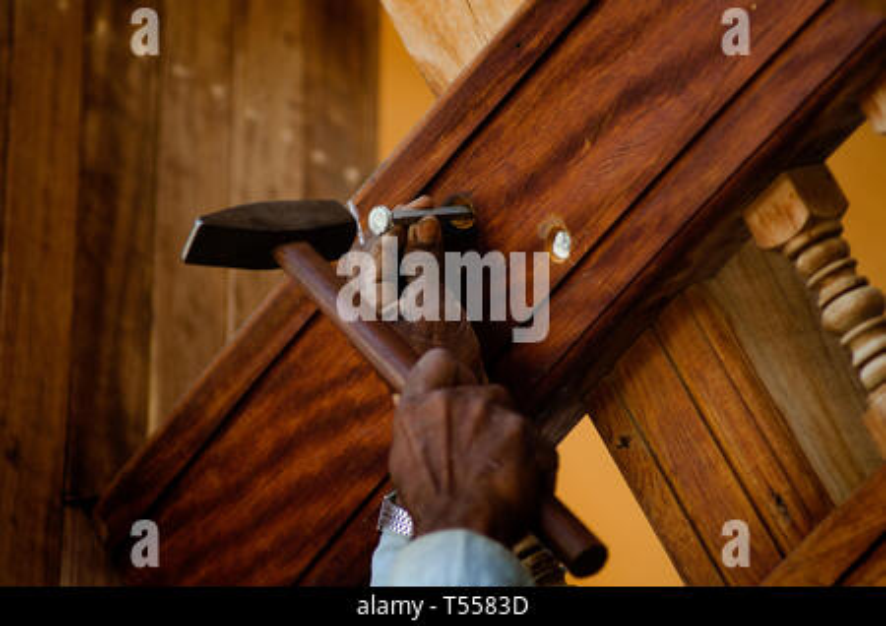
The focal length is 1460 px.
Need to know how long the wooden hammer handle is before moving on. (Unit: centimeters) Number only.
30.0
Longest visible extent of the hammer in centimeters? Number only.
35.9
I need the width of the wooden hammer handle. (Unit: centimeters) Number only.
2.4
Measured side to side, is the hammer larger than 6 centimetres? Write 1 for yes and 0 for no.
1
